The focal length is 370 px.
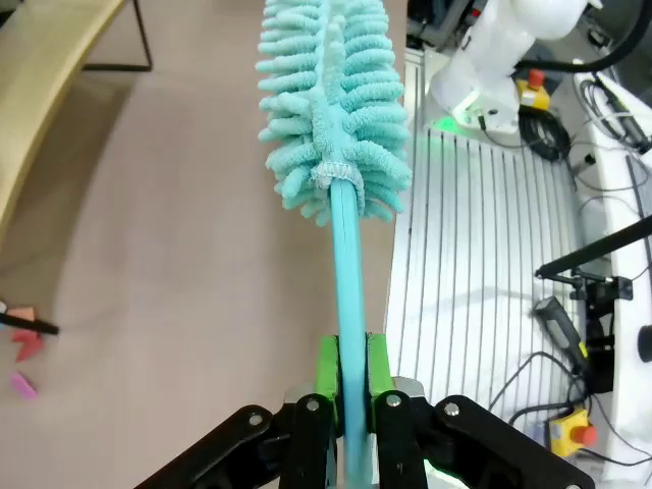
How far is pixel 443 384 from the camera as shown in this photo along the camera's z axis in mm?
561

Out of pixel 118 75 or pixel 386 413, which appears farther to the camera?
pixel 118 75

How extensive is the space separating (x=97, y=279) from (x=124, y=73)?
0.325 metres

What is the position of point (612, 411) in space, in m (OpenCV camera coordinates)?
(0.526, 0.298, 0.498)

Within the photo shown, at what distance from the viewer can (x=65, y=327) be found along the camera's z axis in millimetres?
360

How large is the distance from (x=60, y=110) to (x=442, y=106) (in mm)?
719

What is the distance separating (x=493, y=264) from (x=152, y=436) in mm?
616

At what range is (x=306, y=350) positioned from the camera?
41.0 cm

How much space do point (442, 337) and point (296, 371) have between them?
29.0 centimetres

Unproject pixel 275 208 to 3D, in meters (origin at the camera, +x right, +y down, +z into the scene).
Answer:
(-0.068, -0.053, 0.451)

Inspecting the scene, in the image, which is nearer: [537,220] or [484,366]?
[484,366]

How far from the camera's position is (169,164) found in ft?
1.451

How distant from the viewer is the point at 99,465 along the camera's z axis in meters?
0.322

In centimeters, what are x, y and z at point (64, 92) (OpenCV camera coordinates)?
(-27.3, -16.3, 28.4)

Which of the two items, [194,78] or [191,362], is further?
[194,78]

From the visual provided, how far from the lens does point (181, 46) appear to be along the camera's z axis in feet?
1.640

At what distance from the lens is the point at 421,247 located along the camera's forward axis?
0.627 metres

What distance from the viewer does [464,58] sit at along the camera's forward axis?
618 mm

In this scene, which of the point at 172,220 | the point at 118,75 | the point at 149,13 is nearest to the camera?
the point at 172,220

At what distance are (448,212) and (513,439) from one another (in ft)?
2.025

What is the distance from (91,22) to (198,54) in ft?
0.703

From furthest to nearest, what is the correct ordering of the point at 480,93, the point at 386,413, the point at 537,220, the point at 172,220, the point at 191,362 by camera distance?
the point at 537,220
the point at 480,93
the point at 172,220
the point at 191,362
the point at 386,413

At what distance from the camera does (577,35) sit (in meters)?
2.196
